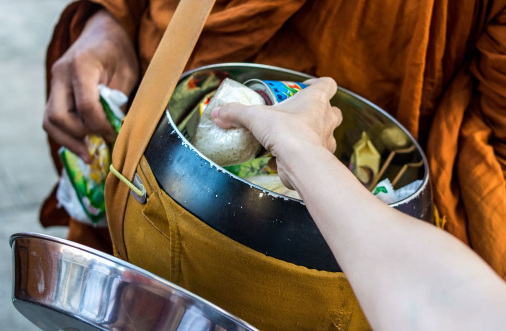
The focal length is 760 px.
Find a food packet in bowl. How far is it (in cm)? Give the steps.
Position in the image: (227, 138)
Opposite edges: (222, 165), (235, 81)
Apparent size = √((235 − 222)² + (165 − 81)²) = 85 px
True size ≈ 7.3 cm
Depth = focal length × true size ÷ apparent size = 760 × 7.3 ÷ 85 = 65.3 cm
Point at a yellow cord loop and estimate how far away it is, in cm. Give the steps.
Position in the image: (127, 182)
Opposite edges: (109, 167), (143, 195)
Apparent size = √((143 − 109)² + (195 − 167)²) = 44 px
True size ≈ 3.7 cm
Depth = focal length × true size ÷ apparent size = 760 × 3.7 ÷ 44 = 63.9 cm
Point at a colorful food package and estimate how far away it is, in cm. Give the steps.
Position in the image: (93, 173)
Opposite edges: (75, 218), (113, 89)
Apparent size = √((113 − 75)² + (218 − 89)²) = 134 px
True size ≈ 14.5 cm
Depth = focal length × true size ÷ apparent size = 760 × 14.5 ÷ 134 = 82.2 cm
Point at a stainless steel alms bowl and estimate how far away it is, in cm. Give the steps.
Position in the image: (253, 200)
Opposite edges: (144, 154), (429, 195)
Apparent size = √((429 − 144)² + (195 − 154)²) = 288 px
True size ≈ 23.1 cm
Depth = focal length × true size ÷ apparent size = 760 × 23.1 ÷ 288 = 61.0 cm
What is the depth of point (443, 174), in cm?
74.2
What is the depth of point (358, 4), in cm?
74.0
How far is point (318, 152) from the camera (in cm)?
53.7
